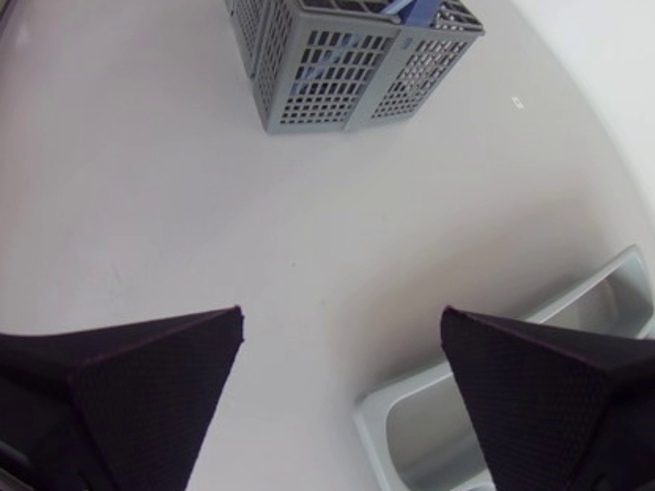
Q: Could you estimate how far the surface at (167, 335) is from the camera, in cm?
A: 6.7 centimeters.
Q: From where this photo was taken, how far away is the surface at (570, 27), in cm?
A: 47.9 centimeters.
Q: Estimate the distance between the camera and the surface at (402, 425). Answer in cm.
A: 21.8 centimeters.
Q: Quick one: the surface at (192, 364) or the surface at (304, 452), which is farther out from the camera?
A: The surface at (304, 452).
Q: What's the camera's distance to the surface at (577, 110), in cm?
A: 46.7 centimeters.
Q: Checking: how far is the surface at (148, 59) from my camera right now, in cm?
A: 25.8 centimeters.
